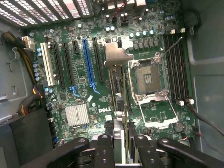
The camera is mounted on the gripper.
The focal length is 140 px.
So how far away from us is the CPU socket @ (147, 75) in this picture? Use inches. 11 in
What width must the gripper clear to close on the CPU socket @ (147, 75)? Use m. 0.08 m
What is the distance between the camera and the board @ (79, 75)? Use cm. 29 cm
